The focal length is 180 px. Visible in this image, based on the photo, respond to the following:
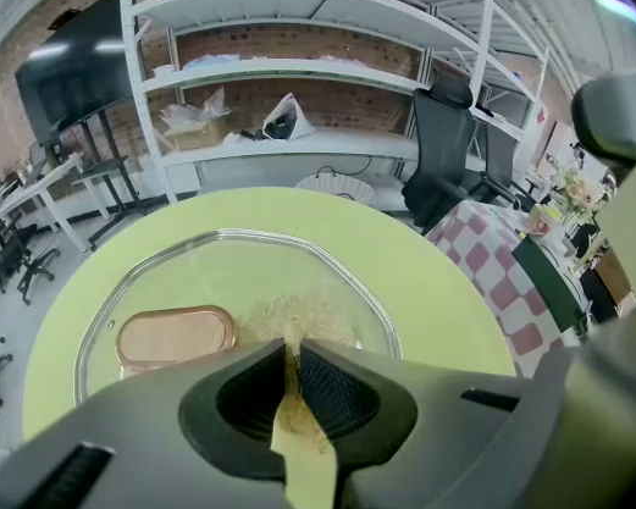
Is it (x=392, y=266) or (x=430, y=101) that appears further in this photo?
(x=430, y=101)

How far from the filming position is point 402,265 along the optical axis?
223 mm

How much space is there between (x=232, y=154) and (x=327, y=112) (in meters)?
1.014

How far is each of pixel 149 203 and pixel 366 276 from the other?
211.9 centimetres

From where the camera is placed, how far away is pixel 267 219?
0.258 meters

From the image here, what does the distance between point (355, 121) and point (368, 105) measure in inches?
7.33

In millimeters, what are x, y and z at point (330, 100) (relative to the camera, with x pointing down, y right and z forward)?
(-1299, 143, 1295)

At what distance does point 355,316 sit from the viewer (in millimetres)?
172

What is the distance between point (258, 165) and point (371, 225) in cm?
159.2

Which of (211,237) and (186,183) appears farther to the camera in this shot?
(186,183)

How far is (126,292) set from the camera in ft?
0.480

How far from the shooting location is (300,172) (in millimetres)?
1665

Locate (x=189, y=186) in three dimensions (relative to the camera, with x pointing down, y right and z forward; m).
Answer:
(-0.663, -1.210, 1.438)

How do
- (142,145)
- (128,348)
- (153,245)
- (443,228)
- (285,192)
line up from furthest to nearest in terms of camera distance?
(142,145) > (443,228) > (285,192) > (153,245) > (128,348)

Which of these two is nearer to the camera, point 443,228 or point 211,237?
point 211,237

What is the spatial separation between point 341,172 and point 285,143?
94.6 cm

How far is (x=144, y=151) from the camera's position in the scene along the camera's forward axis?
108.9 centimetres

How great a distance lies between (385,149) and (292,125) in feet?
1.974

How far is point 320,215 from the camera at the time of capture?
0.902 feet

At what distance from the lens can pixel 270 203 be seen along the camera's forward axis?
0.286 metres

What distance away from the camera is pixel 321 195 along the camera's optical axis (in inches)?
12.38

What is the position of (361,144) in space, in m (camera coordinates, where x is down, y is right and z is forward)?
(-0.683, 0.290, 1.053)

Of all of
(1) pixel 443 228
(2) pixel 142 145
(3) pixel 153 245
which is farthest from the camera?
(2) pixel 142 145
